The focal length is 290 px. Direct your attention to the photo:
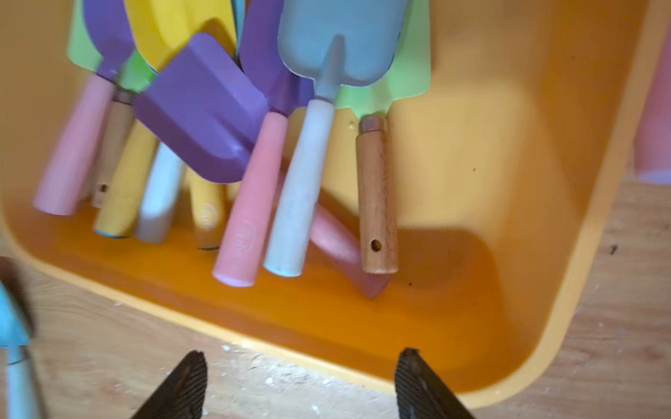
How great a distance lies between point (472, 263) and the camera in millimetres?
204

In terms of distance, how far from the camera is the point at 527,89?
0.182m

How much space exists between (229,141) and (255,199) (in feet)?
0.169

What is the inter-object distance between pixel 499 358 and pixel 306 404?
0.165 m

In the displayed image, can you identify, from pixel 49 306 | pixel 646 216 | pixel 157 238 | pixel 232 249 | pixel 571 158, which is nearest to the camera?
pixel 571 158

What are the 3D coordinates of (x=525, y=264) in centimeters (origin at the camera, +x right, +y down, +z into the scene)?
(9.3, 2.5, 16.0)

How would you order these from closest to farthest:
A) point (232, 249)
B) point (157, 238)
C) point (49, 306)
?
point (232, 249), point (157, 238), point (49, 306)

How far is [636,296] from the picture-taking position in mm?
196

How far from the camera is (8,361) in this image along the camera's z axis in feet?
1.036

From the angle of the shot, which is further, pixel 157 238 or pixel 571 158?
pixel 157 238

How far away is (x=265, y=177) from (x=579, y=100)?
0.158m

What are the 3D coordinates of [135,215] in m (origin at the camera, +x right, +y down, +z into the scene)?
(-0.155, 0.004, 0.209)

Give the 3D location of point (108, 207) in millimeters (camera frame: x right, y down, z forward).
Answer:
(-170, -1, 200)

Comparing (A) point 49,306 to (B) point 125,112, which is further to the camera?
(A) point 49,306

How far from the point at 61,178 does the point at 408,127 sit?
0.827ft

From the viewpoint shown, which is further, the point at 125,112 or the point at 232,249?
the point at 125,112

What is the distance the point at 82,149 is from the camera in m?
0.198

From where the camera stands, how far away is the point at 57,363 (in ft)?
0.980

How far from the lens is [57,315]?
0.288 metres

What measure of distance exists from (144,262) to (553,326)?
240 millimetres

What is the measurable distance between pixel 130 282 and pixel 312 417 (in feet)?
0.580

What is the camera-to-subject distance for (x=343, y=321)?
0.609ft

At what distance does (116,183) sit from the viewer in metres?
0.202
